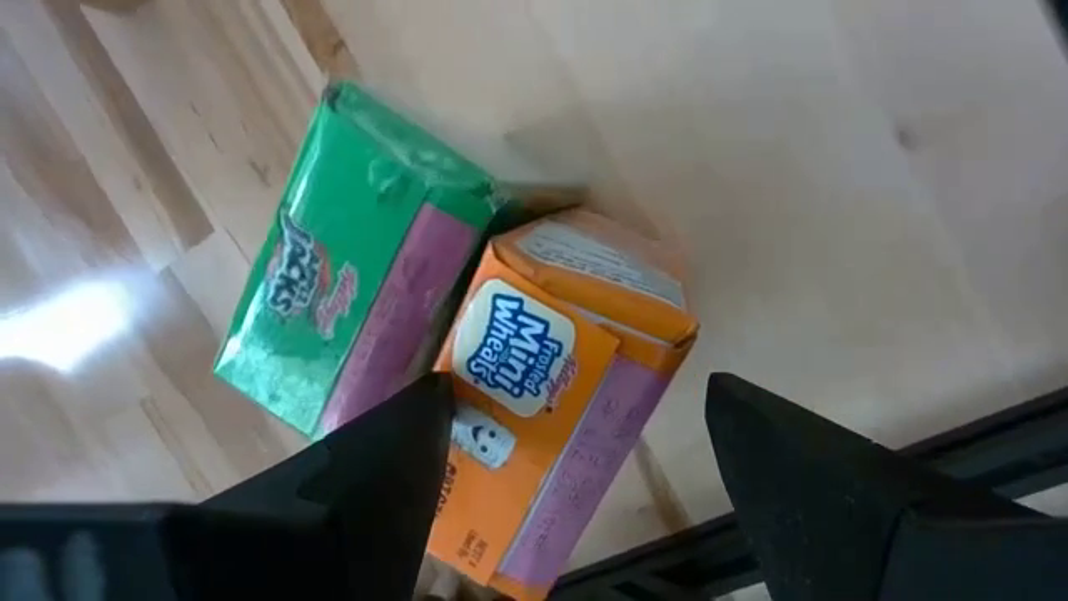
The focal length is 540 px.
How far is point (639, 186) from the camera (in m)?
0.209
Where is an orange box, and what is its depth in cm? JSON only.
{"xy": [573, 334], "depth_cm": 10.1}
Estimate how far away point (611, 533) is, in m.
0.235
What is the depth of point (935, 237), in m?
0.192
